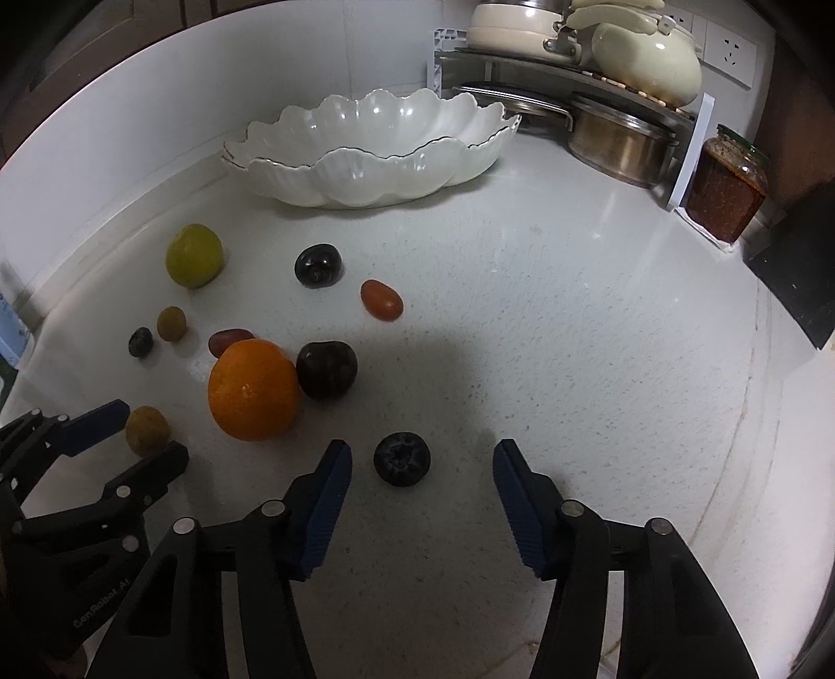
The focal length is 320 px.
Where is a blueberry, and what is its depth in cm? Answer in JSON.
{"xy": [402, 458], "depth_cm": 11.9}
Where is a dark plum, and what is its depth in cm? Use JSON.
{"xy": [327, 370], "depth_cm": 13.4}
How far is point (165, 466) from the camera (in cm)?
10.7
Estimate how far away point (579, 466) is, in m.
0.13
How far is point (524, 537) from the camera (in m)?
0.07
